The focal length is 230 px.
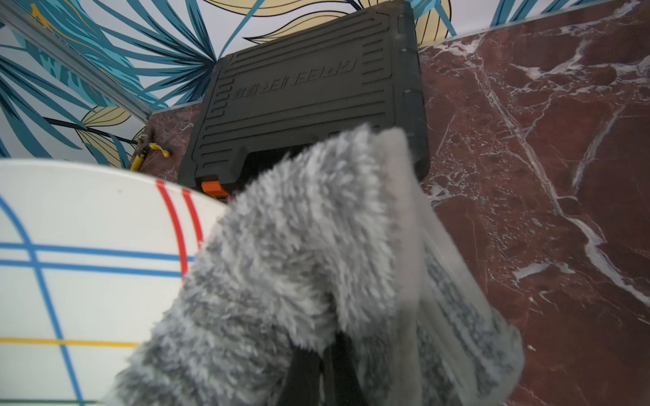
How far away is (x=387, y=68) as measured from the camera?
11.55 inches

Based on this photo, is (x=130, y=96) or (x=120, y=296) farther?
(x=130, y=96)

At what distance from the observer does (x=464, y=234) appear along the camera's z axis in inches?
10.37

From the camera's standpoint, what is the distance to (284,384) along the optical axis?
0.06m

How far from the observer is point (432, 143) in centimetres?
31.9

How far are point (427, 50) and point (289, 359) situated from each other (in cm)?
46.2

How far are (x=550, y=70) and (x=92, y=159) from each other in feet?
2.96

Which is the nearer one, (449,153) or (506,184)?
(506,184)

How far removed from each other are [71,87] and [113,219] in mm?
696

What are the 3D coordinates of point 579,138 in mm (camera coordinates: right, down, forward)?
(298, -65, 261)

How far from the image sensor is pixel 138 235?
0.326ft

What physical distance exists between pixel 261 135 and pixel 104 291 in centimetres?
25.6

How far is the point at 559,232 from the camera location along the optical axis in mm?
236

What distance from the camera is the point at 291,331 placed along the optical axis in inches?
2.94

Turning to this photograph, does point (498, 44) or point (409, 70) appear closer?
point (409, 70)

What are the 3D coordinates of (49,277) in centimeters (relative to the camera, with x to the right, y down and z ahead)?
(-12.5, 3.4, 10.5)

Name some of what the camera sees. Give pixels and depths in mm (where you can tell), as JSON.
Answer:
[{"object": "grey fluffy cloth", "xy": [281, 263]}, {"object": "black tool case", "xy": [309, 88], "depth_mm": 330}]

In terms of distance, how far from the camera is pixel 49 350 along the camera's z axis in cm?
12.4
